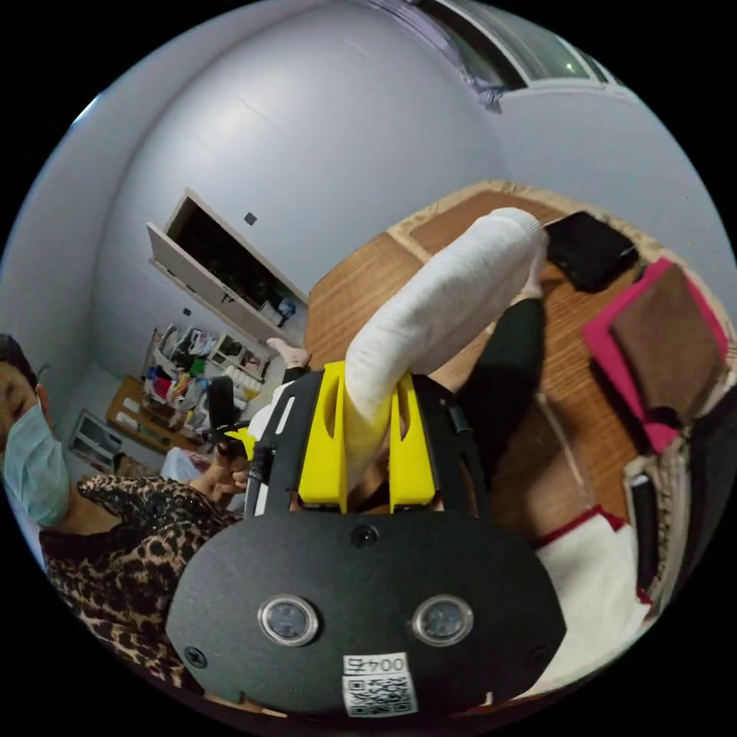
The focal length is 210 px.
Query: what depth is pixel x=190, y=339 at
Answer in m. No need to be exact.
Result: 2.8 meters
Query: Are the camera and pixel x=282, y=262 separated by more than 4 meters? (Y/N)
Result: N
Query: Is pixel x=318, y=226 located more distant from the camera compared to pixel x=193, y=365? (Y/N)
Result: N
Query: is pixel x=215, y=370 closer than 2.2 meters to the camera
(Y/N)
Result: N
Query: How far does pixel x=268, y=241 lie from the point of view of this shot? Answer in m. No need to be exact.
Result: 2.3 meters
